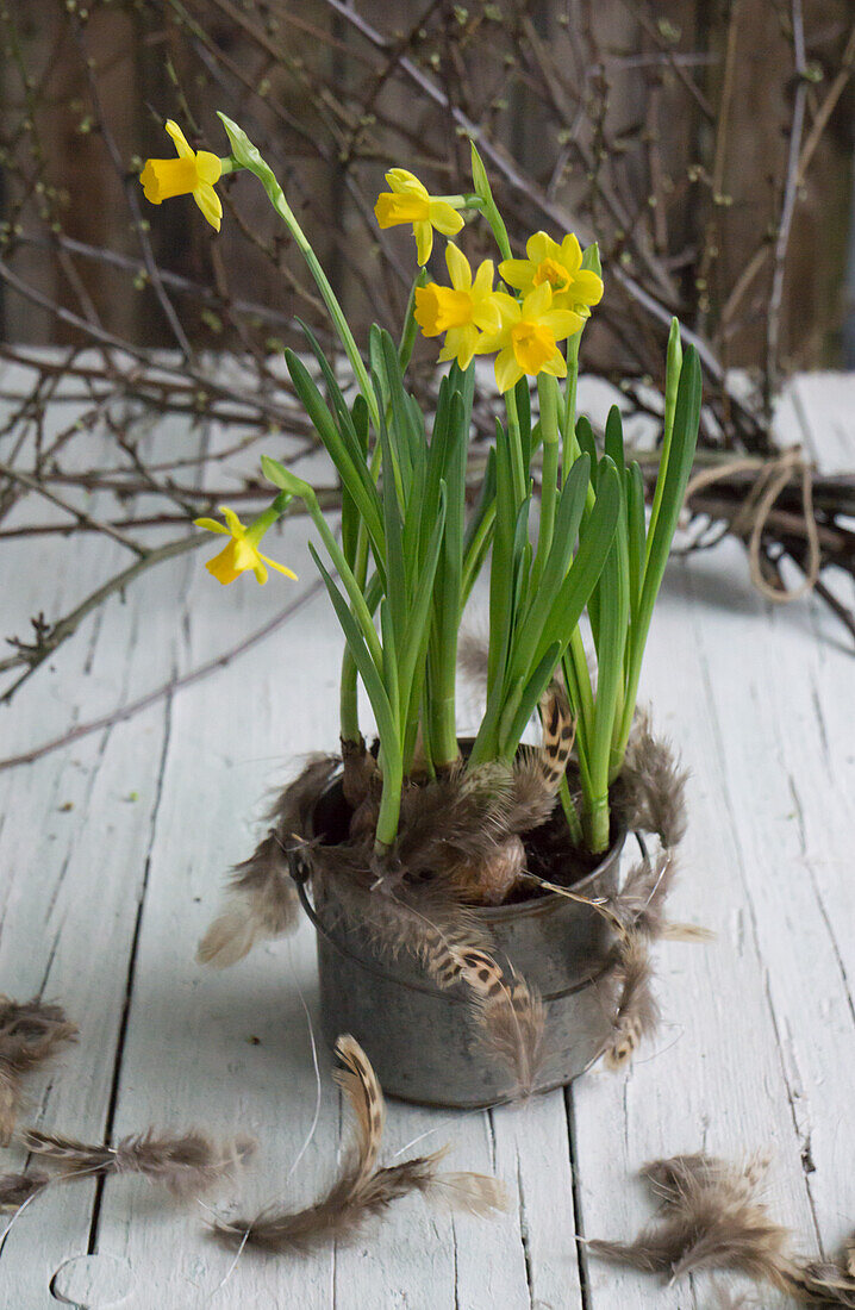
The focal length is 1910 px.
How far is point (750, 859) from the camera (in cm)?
82.8
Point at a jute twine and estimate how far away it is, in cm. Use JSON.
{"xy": [763, 510], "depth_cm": 97.5}
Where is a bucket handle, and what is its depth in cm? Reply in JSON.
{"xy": [384, 973], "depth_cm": 66.8}
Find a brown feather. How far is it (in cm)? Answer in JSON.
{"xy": [357, 1180], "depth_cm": 65.1}
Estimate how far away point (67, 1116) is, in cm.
69.6
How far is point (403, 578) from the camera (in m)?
0.625
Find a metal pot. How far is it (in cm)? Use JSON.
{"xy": [443, 1021], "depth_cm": 66.8}
